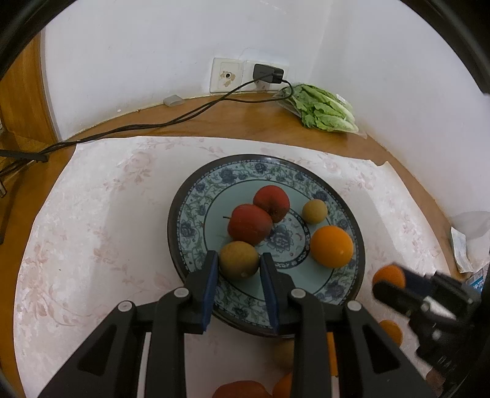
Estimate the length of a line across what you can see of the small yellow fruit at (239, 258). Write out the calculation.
Real size: about 2.5 cm
Edge pixels: (239, 241), (239, 279)
Size in pixels = 279 - 241 = 38 px
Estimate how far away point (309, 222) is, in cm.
16.7
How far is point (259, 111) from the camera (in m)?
0.345
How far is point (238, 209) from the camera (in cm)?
13.2
